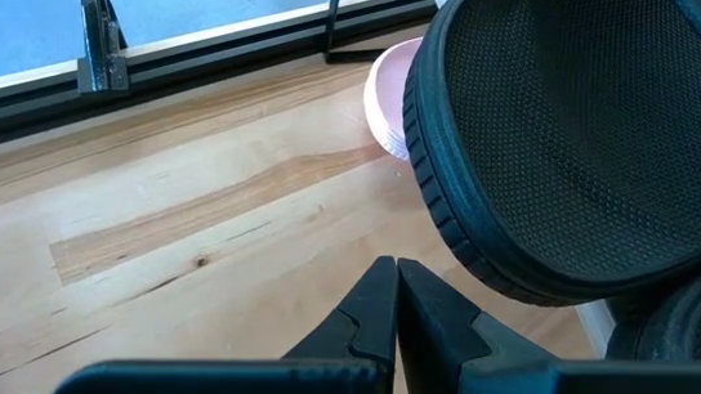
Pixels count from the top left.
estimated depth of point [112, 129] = 259 mm
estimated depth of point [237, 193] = 256 mm
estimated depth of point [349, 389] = 34 mm
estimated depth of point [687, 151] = 100 mm
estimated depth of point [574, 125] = 106 mm
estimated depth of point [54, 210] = 231 mm
